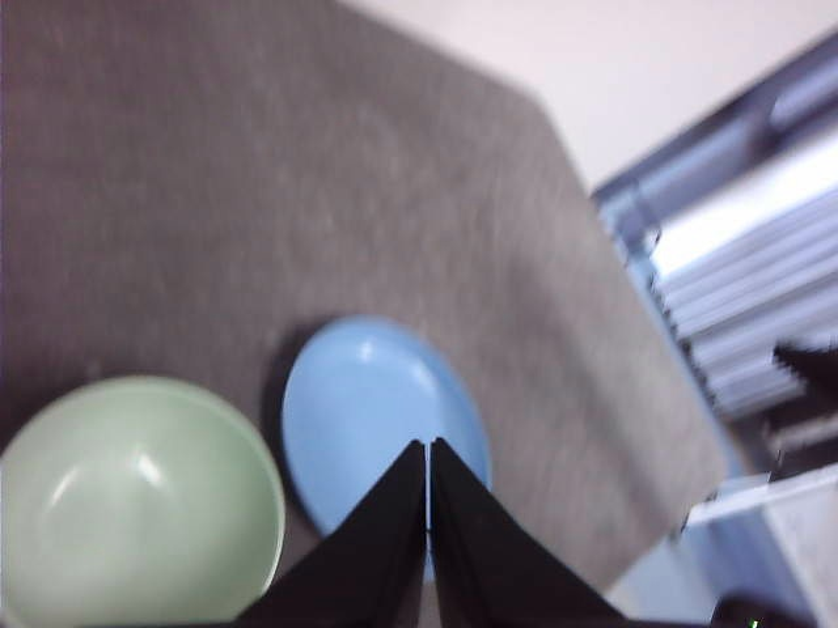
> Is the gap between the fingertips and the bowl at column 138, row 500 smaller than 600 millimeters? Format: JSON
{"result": true}
